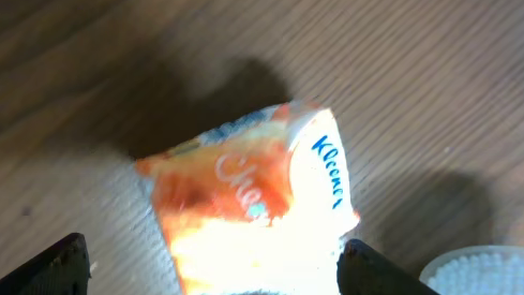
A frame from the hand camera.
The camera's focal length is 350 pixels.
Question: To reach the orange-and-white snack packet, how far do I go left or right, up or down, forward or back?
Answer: 0.012 metres right, 0.008 metres up and 0.024 metres forward

